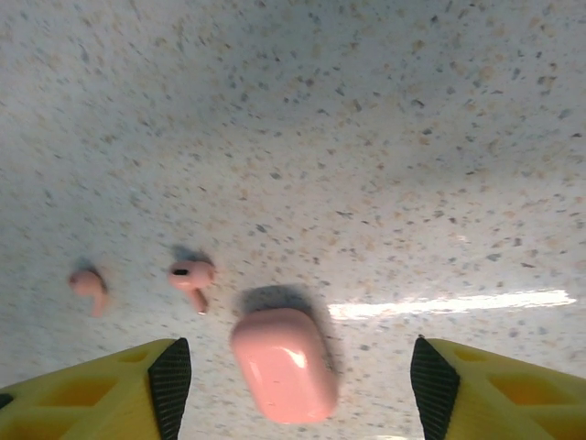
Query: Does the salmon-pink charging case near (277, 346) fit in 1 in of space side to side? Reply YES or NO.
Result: NO.
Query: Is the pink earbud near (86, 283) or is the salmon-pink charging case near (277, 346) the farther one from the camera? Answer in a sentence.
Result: The pink earbud is farther.
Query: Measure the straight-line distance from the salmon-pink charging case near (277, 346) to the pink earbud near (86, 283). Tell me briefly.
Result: Roughly 4.9 in.
